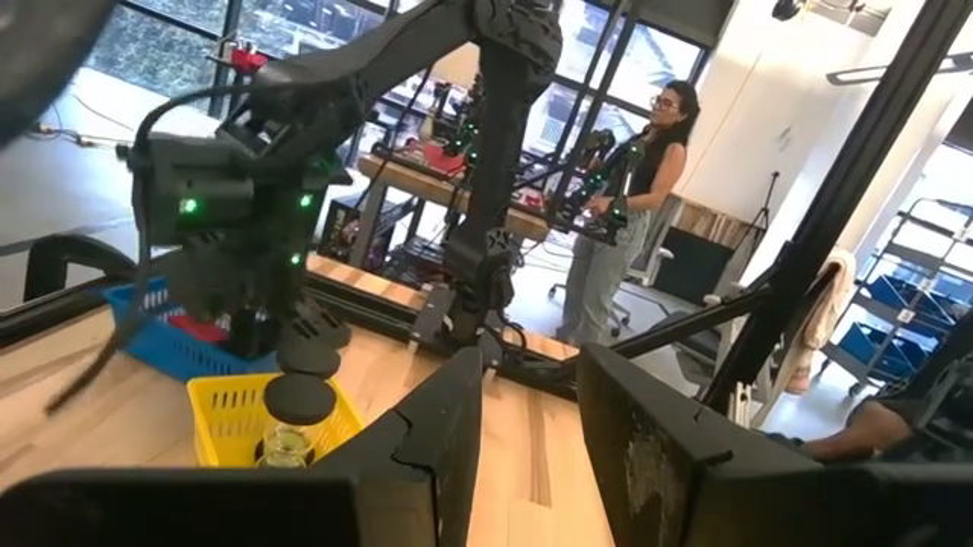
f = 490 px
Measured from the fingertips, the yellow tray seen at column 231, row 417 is 35.8 centimetres away.
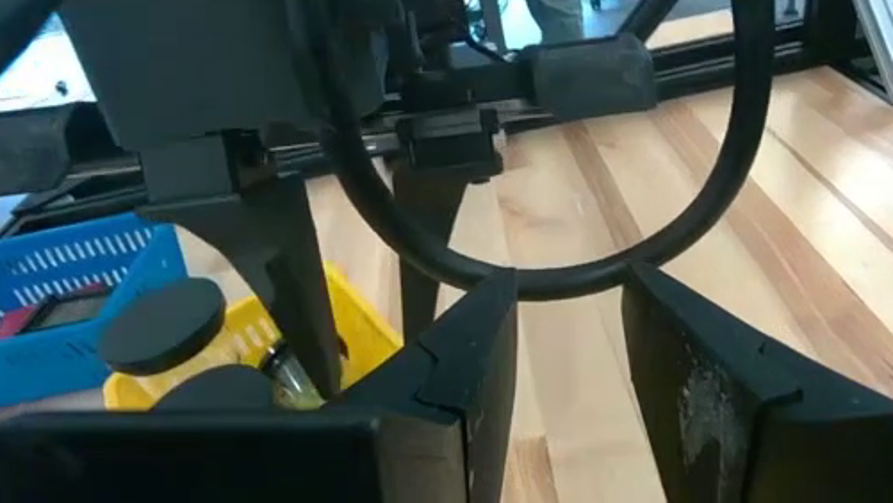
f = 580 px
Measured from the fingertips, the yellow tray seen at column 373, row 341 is 19.4 centimetres away.
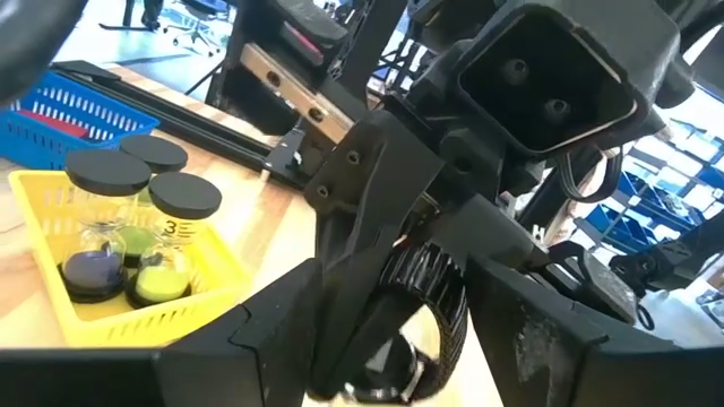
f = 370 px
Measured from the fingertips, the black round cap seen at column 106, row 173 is 20.8 centimetres away.
